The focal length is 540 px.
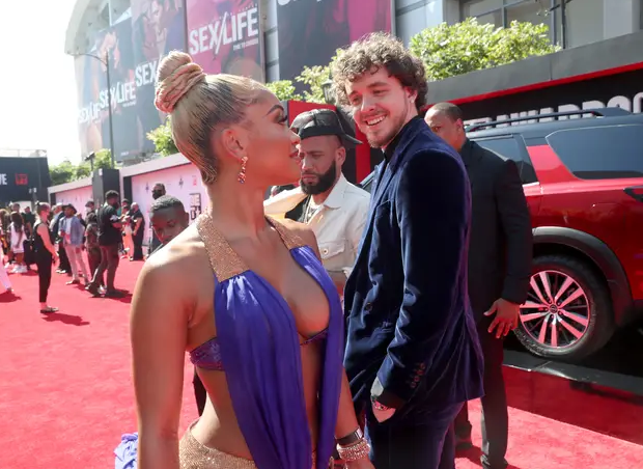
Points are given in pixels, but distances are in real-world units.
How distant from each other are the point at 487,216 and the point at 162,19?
4891 centimetres

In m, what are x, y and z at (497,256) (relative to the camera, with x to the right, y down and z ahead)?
(0.98, 0.12, 3.03)

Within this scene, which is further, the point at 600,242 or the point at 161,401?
the point at 600,242

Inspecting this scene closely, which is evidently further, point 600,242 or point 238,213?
point 600,242

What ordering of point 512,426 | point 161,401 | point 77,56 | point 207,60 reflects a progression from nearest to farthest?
point 161,401 → point 512,426 → point 207,60 → point 77,56

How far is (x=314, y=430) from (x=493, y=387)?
1.74m

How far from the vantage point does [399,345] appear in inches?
66.1

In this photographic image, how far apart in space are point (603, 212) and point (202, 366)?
439 centimetres

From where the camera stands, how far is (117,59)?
56344 millimetres

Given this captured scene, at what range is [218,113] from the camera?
1413mm

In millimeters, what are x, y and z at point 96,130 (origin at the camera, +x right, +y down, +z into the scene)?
(-27699, -12853, 67279)

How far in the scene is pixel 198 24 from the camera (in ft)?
135

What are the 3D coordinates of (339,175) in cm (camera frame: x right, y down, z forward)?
(10, -33, 307)

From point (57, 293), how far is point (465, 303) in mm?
11272

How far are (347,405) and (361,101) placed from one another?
1074 millimetres

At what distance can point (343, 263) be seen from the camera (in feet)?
9.44

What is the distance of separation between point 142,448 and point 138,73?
2238 inches

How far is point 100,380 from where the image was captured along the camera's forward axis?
17.6 feet

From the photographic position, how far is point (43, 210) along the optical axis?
10136mm

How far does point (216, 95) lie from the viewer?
1.41m

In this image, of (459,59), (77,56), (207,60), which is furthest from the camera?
(77,56)

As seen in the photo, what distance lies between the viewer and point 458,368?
6.12 feet

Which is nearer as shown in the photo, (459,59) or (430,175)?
(430,175)
